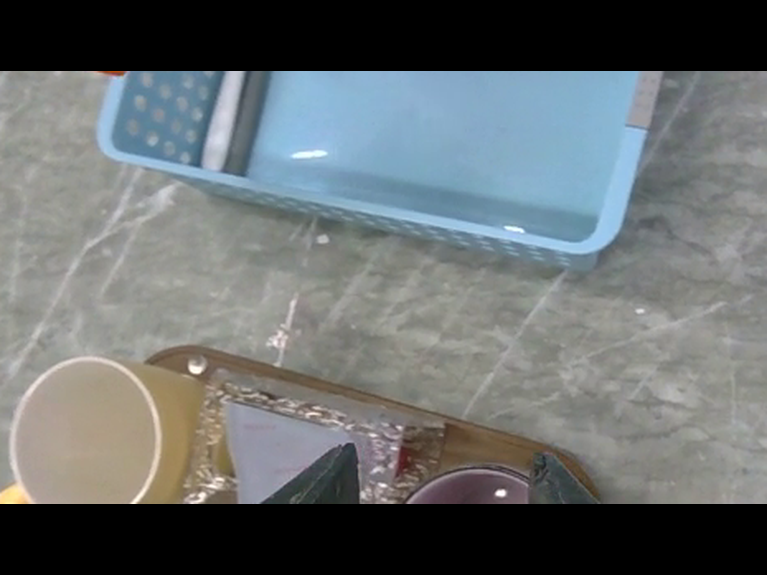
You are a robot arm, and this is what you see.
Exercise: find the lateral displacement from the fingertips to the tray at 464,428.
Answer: Right by 0.4 centimetres.
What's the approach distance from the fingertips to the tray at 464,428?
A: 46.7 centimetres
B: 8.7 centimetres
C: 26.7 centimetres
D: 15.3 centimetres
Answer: D: 15.3 centimetres
